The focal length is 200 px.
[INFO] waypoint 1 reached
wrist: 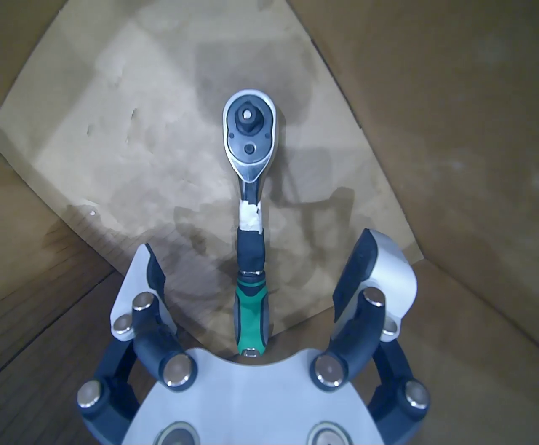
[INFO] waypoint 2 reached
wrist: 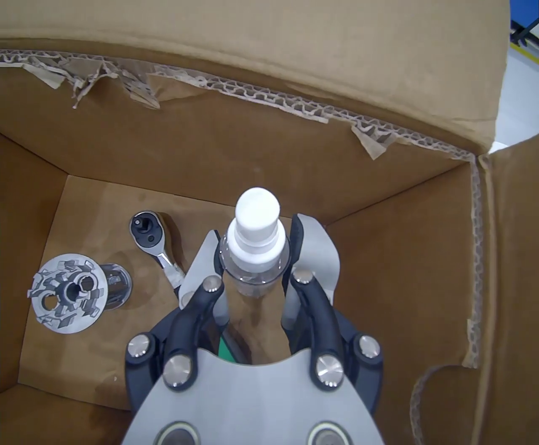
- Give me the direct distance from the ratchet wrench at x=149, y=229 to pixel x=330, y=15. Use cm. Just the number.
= 19.8
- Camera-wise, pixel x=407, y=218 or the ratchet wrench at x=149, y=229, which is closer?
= pixel x=407, y=218
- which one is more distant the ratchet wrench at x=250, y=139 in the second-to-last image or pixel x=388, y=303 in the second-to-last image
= ratchet wrench at x=250, y=139 in the second-to-last image
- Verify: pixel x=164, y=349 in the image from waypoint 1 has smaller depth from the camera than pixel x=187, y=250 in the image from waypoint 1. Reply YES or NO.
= YES
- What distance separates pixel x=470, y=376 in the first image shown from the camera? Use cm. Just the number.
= 9.8
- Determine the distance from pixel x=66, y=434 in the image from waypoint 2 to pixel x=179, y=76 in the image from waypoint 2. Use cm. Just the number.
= 28.8
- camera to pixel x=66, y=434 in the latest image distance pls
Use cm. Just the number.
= 15.5
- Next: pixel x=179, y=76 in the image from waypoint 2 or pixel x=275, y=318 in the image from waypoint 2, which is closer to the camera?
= pixel x=179, y=76 in the image from waypoint 2
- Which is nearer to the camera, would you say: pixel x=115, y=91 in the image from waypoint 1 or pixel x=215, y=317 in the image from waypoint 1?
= pixel x=115, y=91 in the image from waypoint 1
